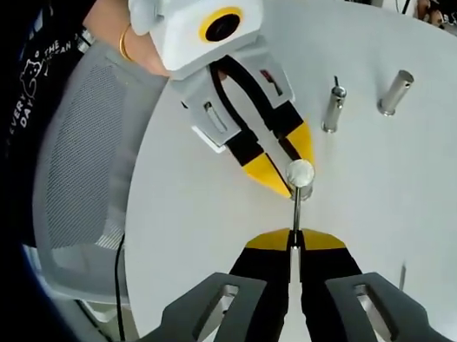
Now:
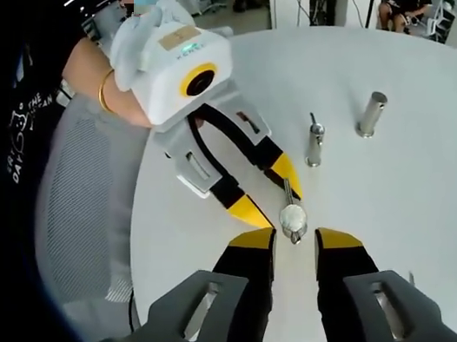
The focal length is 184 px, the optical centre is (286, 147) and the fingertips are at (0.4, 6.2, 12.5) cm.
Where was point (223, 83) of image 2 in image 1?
[251, 36]
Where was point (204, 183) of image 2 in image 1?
[220, 136]
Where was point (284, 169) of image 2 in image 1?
[301, 139]
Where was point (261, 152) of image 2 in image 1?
[280, 117]
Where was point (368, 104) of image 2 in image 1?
[394, 81]
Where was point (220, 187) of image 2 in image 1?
[237, 141]
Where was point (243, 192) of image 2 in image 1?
[262, 149]
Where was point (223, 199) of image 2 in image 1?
[239, 155]
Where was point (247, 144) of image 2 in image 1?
[265, 106]
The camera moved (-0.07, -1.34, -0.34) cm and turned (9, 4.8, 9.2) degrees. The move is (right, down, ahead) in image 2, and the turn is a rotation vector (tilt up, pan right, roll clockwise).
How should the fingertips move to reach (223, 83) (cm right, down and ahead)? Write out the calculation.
Same point in image 1: (251, 36)
Lens distortion: too large to triangulate
Depth by eye: about 13.9 cm
Right of the camera: about -5.1 cm
Down from the camera: about -5.2 cm
From the fingertips = (right, down, depth) - fingertips = (-5.1, -5.2, 13.9) - (0.4, 6.2, 12.5) = (-5.5, -11.4, 1.4) cm
Would closing now pinch that exact spot? no
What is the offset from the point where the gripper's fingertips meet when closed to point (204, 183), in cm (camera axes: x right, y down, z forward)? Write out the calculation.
Same point in image 1: (220, 136)
Lens distortion: too large to triangulate
Depth by eye: about 13.1 cm
Right of the camera: about -6.3 cm
Down from the camera: about 2.8 cm
From the fingertips = (right, down, depth) - fingertips = (-6.3, 2.8, 13.1) - (0.4, 6.2, 12.5) = (-6.7, -3.4, 0.6) cm
Would closing now pinch that exact spot? no
